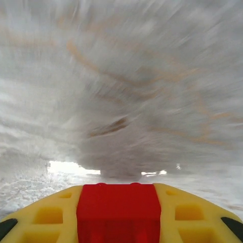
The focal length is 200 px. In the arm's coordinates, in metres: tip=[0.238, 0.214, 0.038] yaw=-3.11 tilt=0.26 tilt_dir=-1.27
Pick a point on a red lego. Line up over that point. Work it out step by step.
Red lego: at (119, 212)
Going straight down, the gripper lands at: (117, 196)
Offset right in the image ~ 0.002 m
Offset up in the image ~ 0.007 m (measured parallel to the ground, though from here the point appears below the landing spot)
Image right, in the arm's axes = (cos(yaw), sin(yaw)) = (cos(-3.11), sin(-3.11)) = (-1.000, -0.032)
Image up, in the arm's axes = (-sin(yaw), cos(yaw)) = (0.032, -1.000)
Move = offset right * image right + offset up * image up = 0.002 * (-1.000, -0.032) + 0.007 * (0.032, -1.000) = (-0.002, -0.007) m
New position = tip + move = (0.238, 0.214) + (-0.002, -0.007) = (0.236, 0.207) m
Distance to move = sqrt((-0.002)**2 + (-0.007)**2) = 0.007 m
Lined up already (within 0.02 m)? 0.007 < 0.02, so yes
